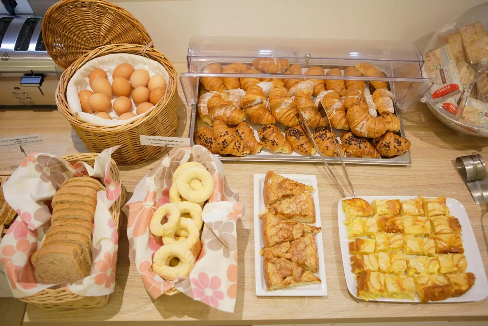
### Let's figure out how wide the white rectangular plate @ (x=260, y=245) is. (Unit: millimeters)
144

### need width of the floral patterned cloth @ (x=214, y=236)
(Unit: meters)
0.304

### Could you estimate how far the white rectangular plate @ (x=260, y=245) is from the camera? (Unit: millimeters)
881

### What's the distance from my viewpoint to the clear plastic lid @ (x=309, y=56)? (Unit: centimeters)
102.3

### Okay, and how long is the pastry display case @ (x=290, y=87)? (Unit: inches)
23.5

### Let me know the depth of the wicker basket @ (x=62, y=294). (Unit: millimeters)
708

